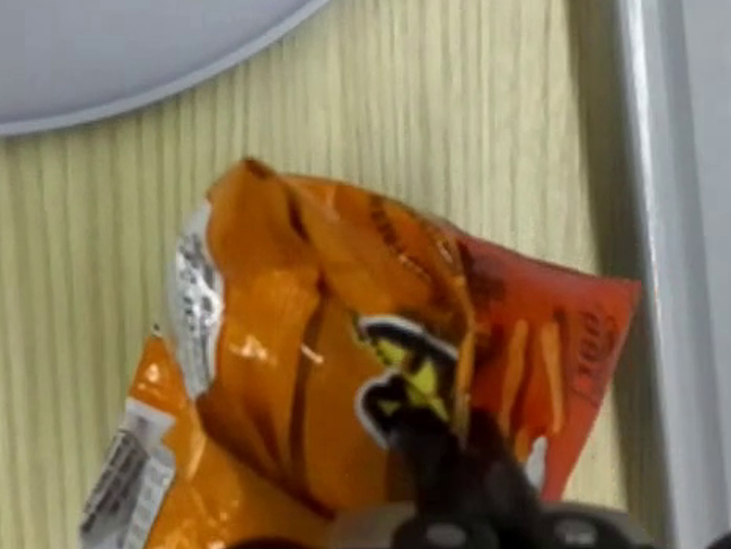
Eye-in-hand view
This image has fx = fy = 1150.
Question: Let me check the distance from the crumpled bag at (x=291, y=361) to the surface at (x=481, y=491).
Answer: A straight line from the crumpled bag at (x=291, y=361) to the surface at (x=481, y=491) would be 3.4 cm long.

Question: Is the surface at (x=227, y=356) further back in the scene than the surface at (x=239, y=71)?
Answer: No

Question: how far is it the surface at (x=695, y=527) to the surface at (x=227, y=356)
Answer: Measured in 3D, the distance from the surface at (x=695, y=527) to the surface at (x=227, y=356) is 16.3 cm.

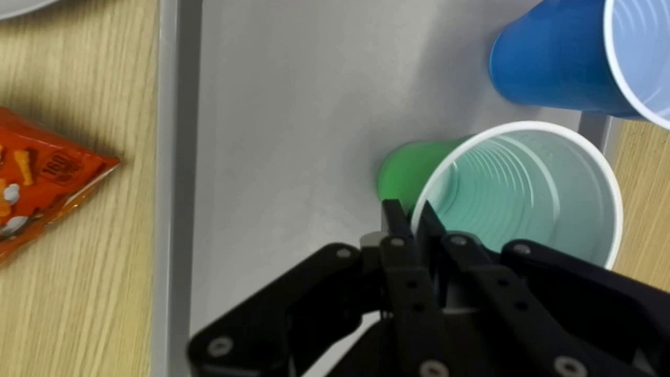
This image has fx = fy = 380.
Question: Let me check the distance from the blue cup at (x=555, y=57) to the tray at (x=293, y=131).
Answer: A straight line from the blue cup at (x=555, y=57) to the tray at (x=293, y=131) would be 15.3 cm long.

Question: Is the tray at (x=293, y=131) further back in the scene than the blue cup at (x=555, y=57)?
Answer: Yes

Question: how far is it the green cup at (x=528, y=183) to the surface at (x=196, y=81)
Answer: Measured in 3D, the distance from the green cup at (x=528, y=183) to the surface at (x=196, y=81) is 20.1 cm.

